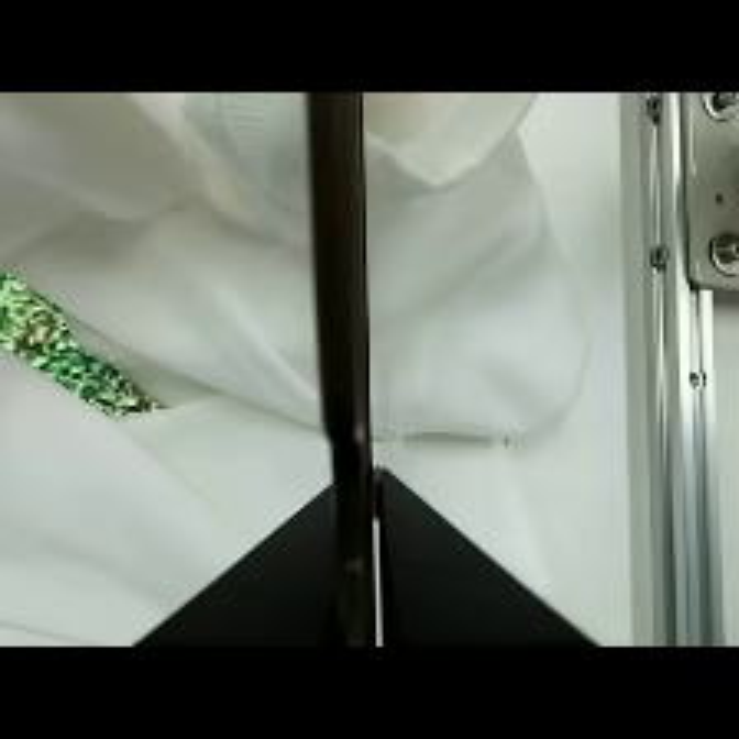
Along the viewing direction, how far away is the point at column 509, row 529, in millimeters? 306 millimeters, roughly.
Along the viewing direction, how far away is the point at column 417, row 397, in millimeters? 273 millimeters, roughly.
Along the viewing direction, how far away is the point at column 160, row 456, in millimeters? 253 millimeters, roughly.
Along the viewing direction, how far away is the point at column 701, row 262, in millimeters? 333 millimeters, roughly.
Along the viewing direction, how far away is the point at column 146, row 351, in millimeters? 250 millimeters, roughly.
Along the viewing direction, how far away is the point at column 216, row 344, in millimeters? 252 millimeters, roughly.
